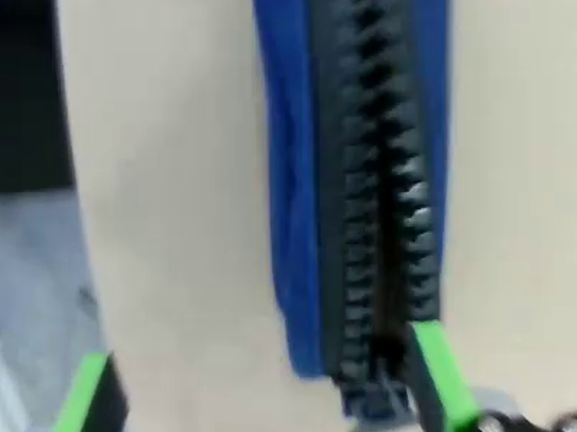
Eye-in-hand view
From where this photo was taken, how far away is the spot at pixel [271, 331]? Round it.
Roughly 28 cm from the viewpoint.
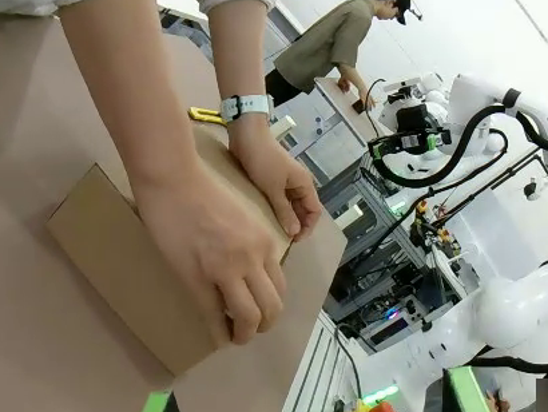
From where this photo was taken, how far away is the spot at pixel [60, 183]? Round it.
Roughly 45 cm from the viewpoint.
